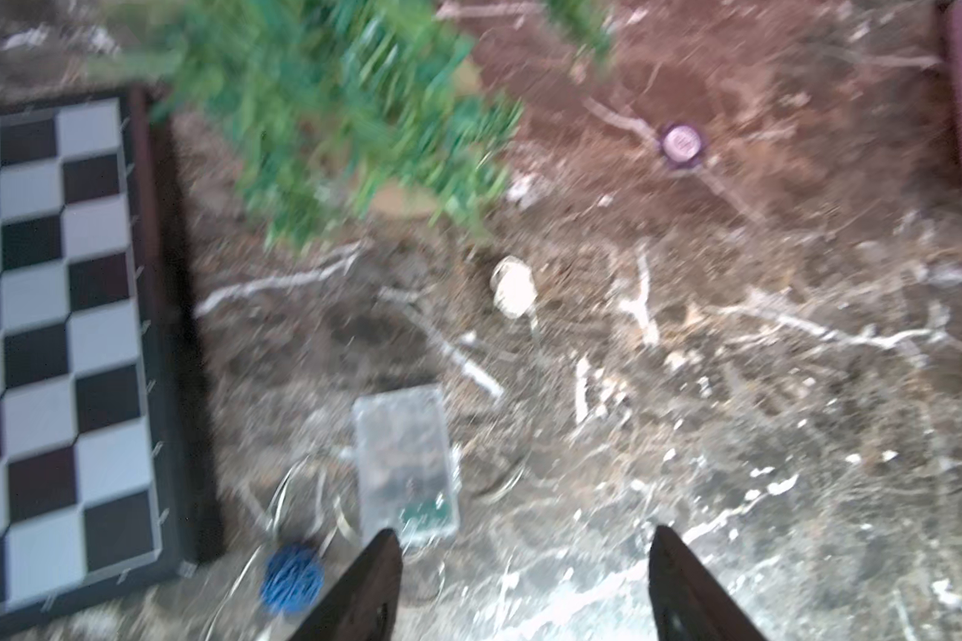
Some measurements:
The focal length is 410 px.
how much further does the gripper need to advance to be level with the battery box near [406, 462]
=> Approximately 4.4 in
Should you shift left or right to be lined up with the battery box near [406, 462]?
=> Left
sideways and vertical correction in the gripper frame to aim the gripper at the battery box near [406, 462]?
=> Left by 2.6 in and down by 3.4 in
